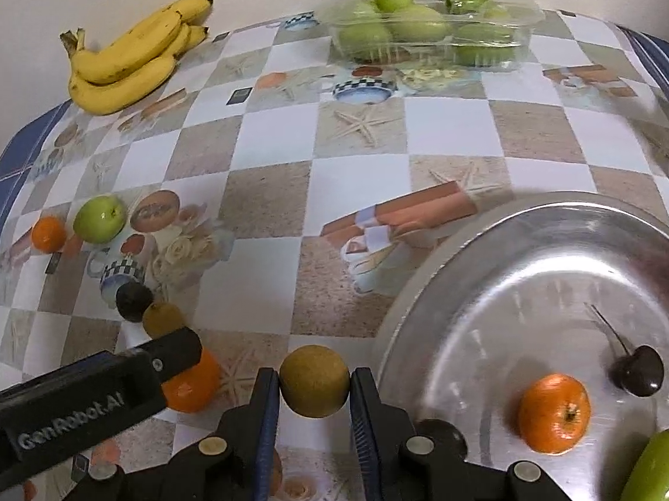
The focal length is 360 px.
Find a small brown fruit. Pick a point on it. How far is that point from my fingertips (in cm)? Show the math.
Where the fingertips would meet: pixel (313, 385), depth ≈ 12.9 cm
Small brown fruit: pixel (314, 380), depth ≈ 11.8 cm
Ahead = object depth - fingertip depth = 11.8 - 12.9 = -1.1 cm
Right of the fingertips ≈ 0.0 cm
Down from the fingertips ≈ -0.5 cm
Distance = √(ahead² + right² + down²) = √((-1.1)² + 0.0² + (-0.5)²) = 1.2 cm
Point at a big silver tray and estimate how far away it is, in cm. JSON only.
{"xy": [506, 259], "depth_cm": 17.1}
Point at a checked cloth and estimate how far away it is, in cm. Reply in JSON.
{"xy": [288, 142], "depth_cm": 25.8}
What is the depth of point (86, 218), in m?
0.252
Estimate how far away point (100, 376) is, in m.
0.091
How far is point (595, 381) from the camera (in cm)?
14.3
